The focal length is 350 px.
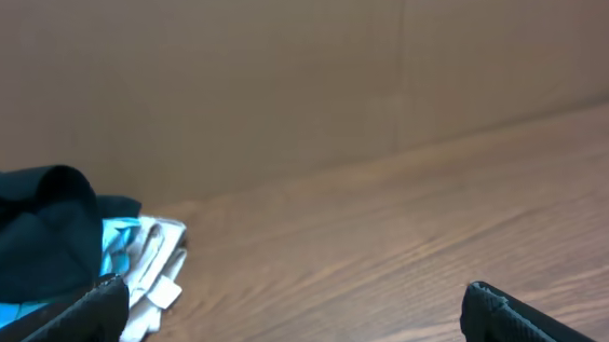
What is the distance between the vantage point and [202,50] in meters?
0.520

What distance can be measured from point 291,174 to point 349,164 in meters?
0.119

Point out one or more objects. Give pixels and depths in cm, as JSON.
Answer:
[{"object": "black shirt", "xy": [16, 234], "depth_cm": 30.8}, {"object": "light blue tee", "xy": [113, 244], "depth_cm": 37.8}, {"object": "counter", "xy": [384, 244], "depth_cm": 49.6}]

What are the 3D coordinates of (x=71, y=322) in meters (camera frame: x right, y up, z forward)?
(-0.049, -0.032, 0.072)

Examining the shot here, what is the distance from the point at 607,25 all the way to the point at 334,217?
699 mm

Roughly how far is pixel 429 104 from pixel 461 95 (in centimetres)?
7.3

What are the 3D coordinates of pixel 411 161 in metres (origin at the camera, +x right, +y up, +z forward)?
(0.209, 0.019, 0.687)

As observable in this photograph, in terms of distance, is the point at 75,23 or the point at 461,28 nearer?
the point at 75,23

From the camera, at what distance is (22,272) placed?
0.302 m

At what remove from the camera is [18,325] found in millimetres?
63

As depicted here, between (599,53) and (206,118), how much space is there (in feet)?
2.715

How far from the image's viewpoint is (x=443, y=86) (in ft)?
2.230

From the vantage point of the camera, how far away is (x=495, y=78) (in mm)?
704

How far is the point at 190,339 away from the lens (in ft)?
1.303

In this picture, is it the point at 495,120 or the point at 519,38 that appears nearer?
the point at 519,38

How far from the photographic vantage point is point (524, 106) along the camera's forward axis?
76.7 centimetres

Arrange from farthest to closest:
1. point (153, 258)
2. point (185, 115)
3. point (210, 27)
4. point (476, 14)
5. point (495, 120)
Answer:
point (495, 120), point (476, 14), point (185, 115), point (210, 27), point (153, 258)

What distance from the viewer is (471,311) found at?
0.302ft
